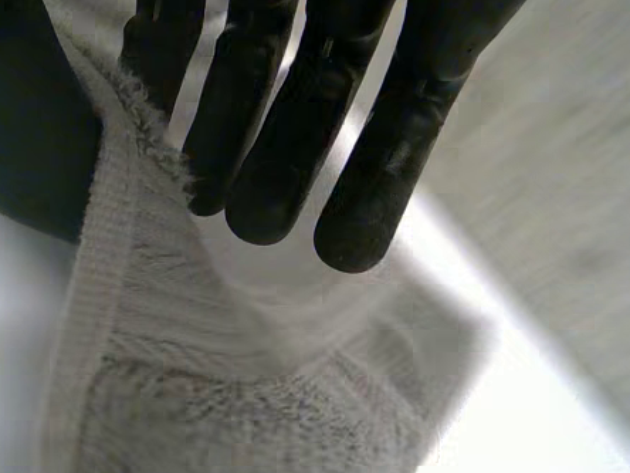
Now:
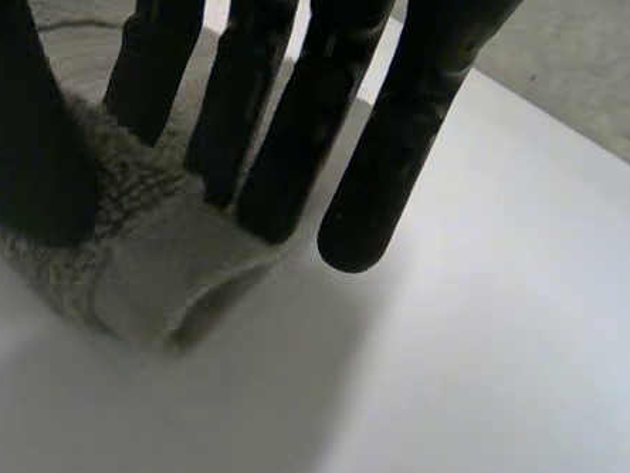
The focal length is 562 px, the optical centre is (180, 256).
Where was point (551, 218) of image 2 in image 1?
out of view
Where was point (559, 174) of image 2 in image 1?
out of view
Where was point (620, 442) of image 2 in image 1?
out of view
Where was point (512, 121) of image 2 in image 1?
out of view
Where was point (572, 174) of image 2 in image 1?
out of view
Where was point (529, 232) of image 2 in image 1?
out of view
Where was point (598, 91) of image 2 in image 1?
out of view
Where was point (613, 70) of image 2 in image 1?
out of view
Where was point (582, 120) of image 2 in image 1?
out of view
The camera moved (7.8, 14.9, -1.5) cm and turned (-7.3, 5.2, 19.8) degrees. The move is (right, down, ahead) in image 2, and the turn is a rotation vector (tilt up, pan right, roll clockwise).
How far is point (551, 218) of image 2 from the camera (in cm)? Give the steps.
In image 1: out of view, so can't triangulate
Depth ≈ 31.2 cm
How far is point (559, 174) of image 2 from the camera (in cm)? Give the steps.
In image 1: out of view, so can't triangulate
Depth ≈ 38.3 cm
